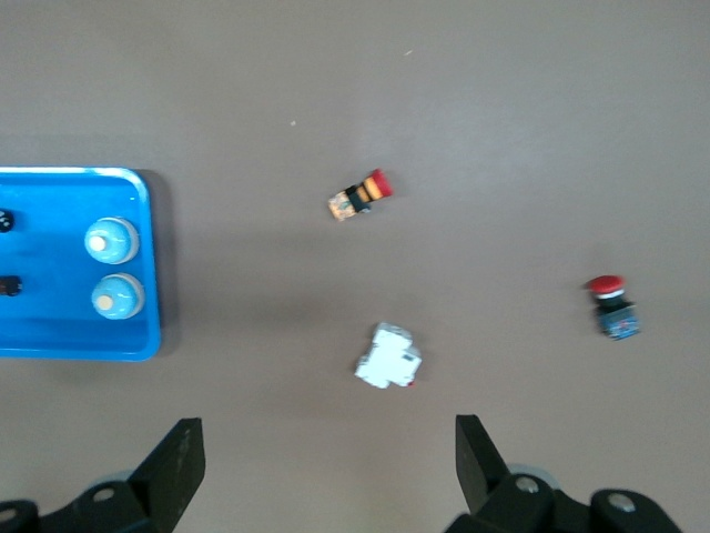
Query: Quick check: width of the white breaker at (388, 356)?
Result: 6.9 cm
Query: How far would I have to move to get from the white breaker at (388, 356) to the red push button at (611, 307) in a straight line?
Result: 29.3 cm
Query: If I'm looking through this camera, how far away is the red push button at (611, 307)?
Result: 54.6 cm
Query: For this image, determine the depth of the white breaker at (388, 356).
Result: 56.4 cm
